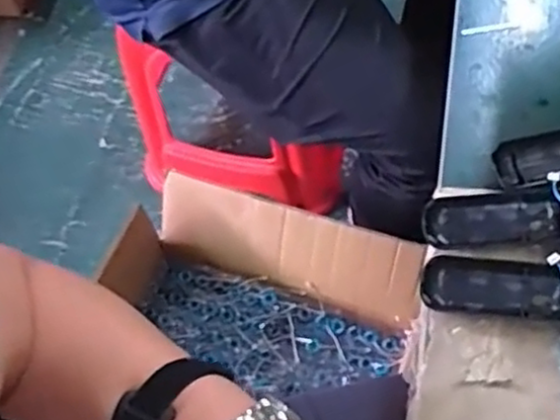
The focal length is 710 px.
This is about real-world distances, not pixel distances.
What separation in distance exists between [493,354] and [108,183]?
1093 mm

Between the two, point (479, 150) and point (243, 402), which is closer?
point (243, 402)

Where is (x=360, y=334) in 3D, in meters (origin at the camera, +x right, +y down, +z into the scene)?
(0.115, 0.179, 1.015)

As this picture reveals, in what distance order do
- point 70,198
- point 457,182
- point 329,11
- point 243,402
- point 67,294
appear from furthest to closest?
point 70,198 > point 329,11 > point 457,182 > point 67,294 > point 243,402

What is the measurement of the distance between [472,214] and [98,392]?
0.271m

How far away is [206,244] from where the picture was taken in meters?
1.063

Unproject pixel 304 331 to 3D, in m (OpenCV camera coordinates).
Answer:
(0.036, 0.175, 1.027)

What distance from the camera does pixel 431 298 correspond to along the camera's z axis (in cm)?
46.7

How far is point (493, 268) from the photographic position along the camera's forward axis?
0.467 metres

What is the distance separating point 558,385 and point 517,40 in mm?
305

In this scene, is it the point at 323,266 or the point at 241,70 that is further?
the point at 323,266

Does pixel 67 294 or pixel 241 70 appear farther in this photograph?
pixel 241 70

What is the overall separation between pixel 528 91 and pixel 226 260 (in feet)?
1.941

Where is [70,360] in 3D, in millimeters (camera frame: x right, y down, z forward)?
(-113, 82, 406)

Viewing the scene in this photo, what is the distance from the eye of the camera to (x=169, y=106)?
150.8 cm

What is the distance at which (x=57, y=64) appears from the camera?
161.0 cm

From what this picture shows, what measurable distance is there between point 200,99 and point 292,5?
709 mm

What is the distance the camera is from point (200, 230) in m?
1.058

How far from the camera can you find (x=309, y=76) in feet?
2.734

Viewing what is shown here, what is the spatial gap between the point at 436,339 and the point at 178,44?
1.813 ft

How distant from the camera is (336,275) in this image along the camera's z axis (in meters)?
1.006

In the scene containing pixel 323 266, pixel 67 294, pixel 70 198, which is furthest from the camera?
pixel 70 198

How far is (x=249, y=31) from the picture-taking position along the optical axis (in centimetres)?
83.7
